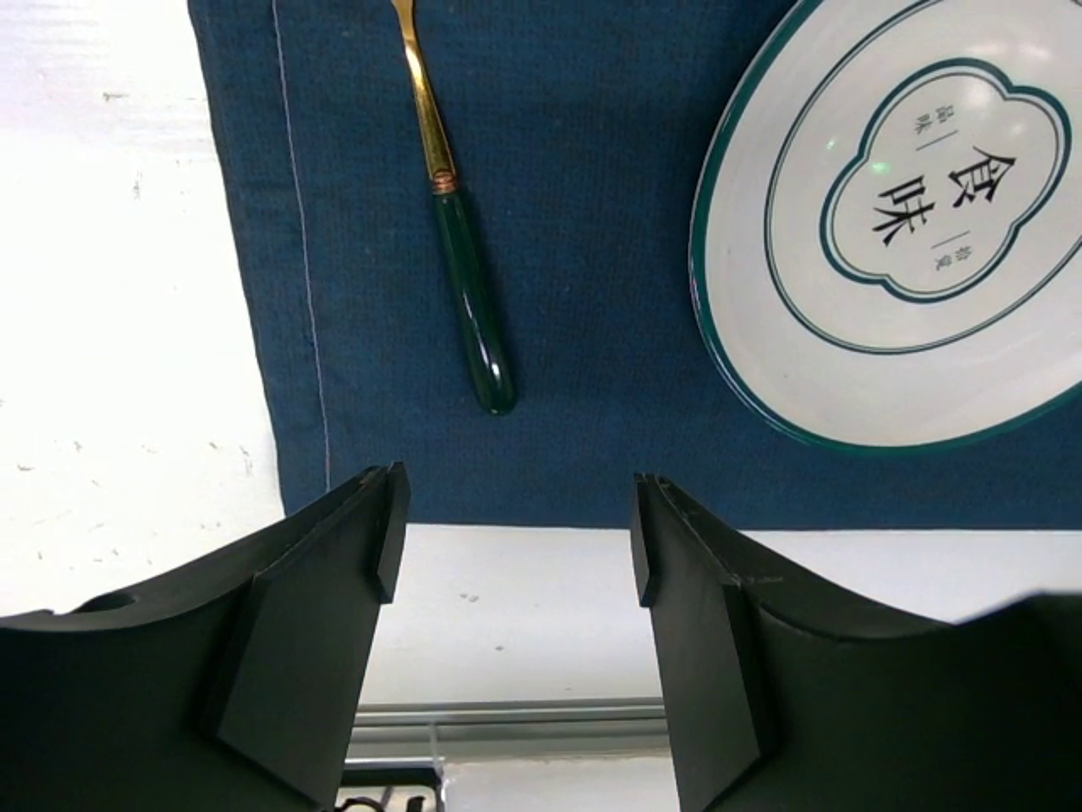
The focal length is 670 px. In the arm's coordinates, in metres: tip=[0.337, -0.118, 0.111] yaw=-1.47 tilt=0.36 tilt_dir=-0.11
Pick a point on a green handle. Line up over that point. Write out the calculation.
Green handle: pixel (472, 317)
Spot straight below the gripper: (504, 319)
Error right in the image ≈ -0.011 m
Error up in the image ≈ 0.003 m
Image right, in the arm's axes = (cos(yaw), sin(yaw)) = (cos(-1.47), sin(-1.47)) = (0.101, -0.995)
Image up, in the arm's axes = (-sin(yaw), cos(yaw)) = (0.995, 0.101)
Move = error right × image right + error up × image up = -0.011 × (0.101, -0.995) + 0.003 × (0.995, 0.101) = (0.002, 0.011) m
Target = tip + move = (0.337, -0.118) + (0.002, 0.011) = (0.339, -0.107) m
Distance to move = √(0.002² + 0.011²) = 0.011 m
Lined up to begin with (within 0.02 m)? 0.011 < 0.02, so yes
